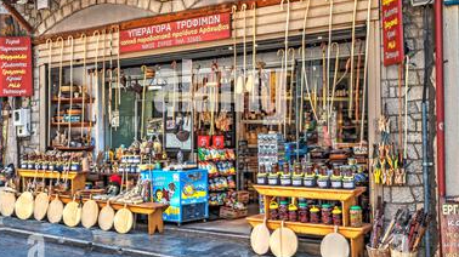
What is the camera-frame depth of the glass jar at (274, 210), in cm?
864.8
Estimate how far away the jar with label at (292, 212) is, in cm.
848.4
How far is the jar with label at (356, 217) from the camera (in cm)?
803.1
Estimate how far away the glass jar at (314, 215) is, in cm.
832.0
